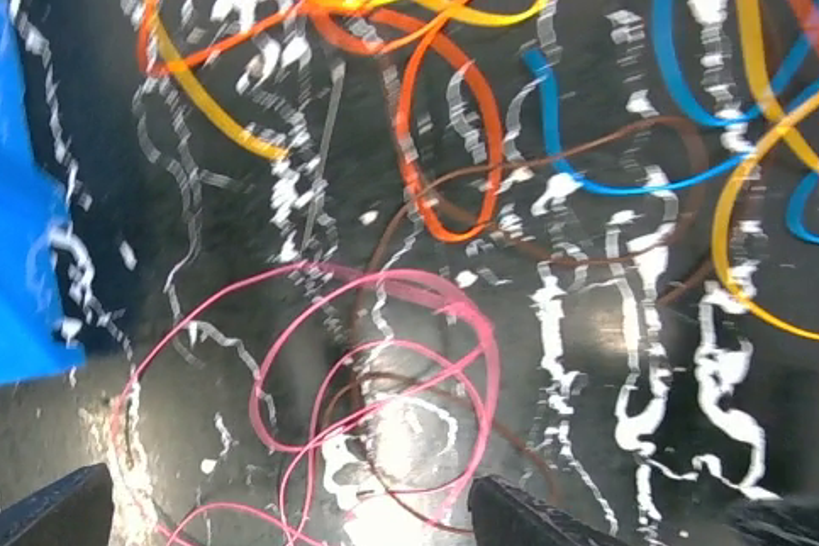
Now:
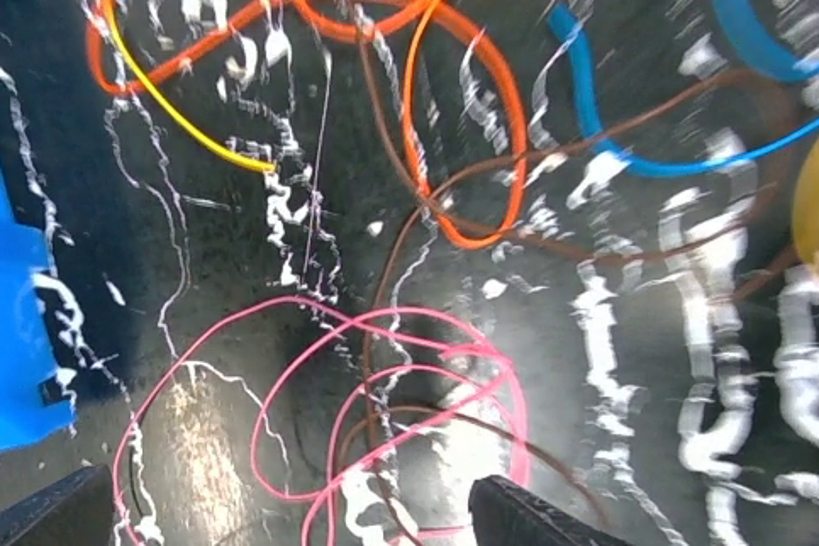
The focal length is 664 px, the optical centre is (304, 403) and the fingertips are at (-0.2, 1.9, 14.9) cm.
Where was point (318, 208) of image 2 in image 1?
[322, 194]
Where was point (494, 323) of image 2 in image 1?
[465, 308]
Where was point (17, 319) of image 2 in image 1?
[30, 269]
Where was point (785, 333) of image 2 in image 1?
[703, 334]
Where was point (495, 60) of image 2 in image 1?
[482, 86]
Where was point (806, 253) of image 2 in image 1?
[721, 269]
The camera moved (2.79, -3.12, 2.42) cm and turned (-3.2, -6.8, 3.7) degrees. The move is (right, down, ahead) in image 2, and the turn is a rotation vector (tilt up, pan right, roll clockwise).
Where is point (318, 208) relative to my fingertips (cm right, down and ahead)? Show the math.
Match in image 1: (322, 194)
Lens distortion: small
Without the rotation = (322, 194) rotated by (3.2, 6.8, -3.7) degrees = (387, 147)
Disparity in x = 387 - 318 = 69 px
Pixels from centre = 387 - 304 = 83 px
Depth = (focal length × move right - pixels from centre × move ahead) / disparity = (664 × 2.79 - 83 × 2.42) / 69 = (1852.56 - 200.86) / 69 = 1651.7 / 69 = 23.9 cm
Right of the camera = (x - centre x) × depth / focal length = (318 - 304) × 23.9 / 664 = 0.5 cm
Down from the camera = (y - centre y) × depth / focal length = (208 - 403) × 23.9 / 664 = -7.0 cm
Offset = (right, down, depth) - fingertips = (0.5, -7.0, 23.9) - (-0.2, 1.9, 14.9) = (0.7, -8.9, 9.0) cm
Would closing now pinch that exact spot? no
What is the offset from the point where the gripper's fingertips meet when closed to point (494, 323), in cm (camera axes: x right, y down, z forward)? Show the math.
Match in image 1: (465, 308)
Lens distortion: small
Without the rotation = (465, 308) rotated by (3.2, 6.8, -3.7) degrees = (545, 252)
Disparity in y = 252 - 323 = -71 px
Pixels from centre = 252 - 403 = -151 px
Depth = (focal length × move down - pixels from centre × move ahead) / disparity = (664 × (-3.12) - (-151) × 2.42) / (-71) = (-2071.68 - (-365.42)) / (-71) = -1706.26 / (-71) = 24.0 cm
Right of the camera = (x - centre x) × depth / focal length = (494 - 304) × 24.0 / 664 = 6.9 cm
Down from the camera = (y - centre y) × depth / focal length = (323 - 403) × 24.0 / 664 = -2.9 cm
Offset = (right, down, depth) - fingertips = (6.9, -2.9, 24.0) - (-0.2, 1.9, 14.9) = (7.1, -4.8, 9.1) cm
Would closing now pinch that exact spot? no
